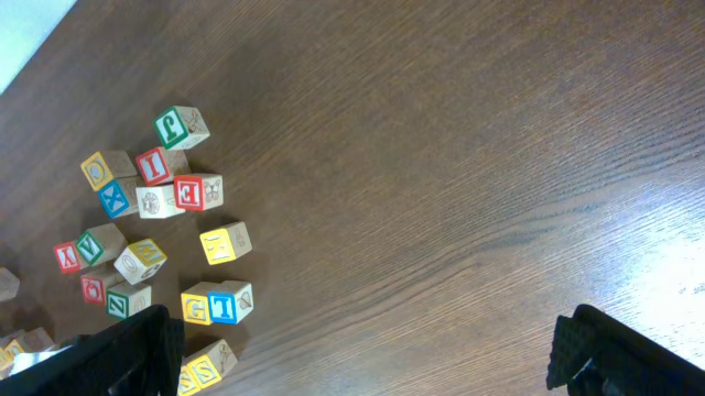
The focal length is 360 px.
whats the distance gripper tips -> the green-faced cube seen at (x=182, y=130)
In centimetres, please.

28.1 cm

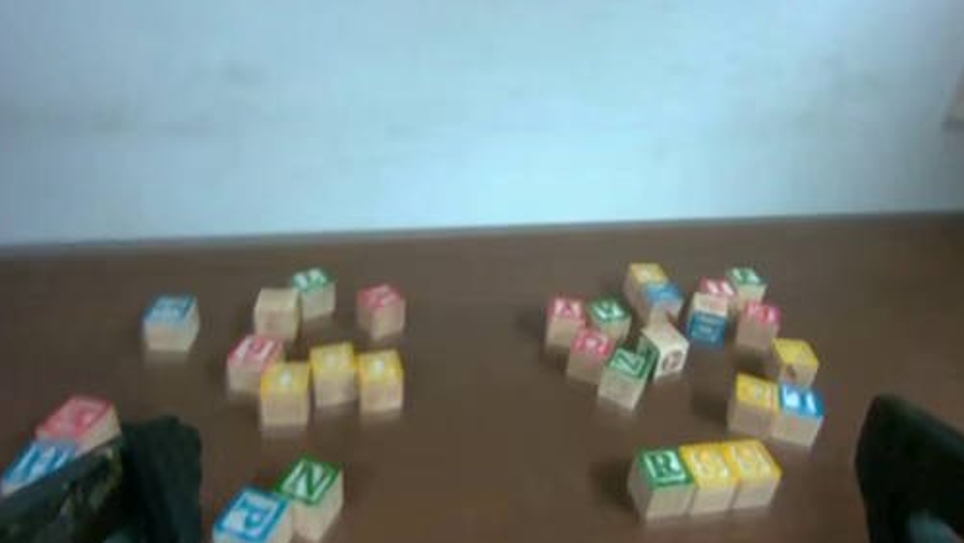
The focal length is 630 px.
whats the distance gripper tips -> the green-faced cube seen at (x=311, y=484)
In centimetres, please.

31.5 cm

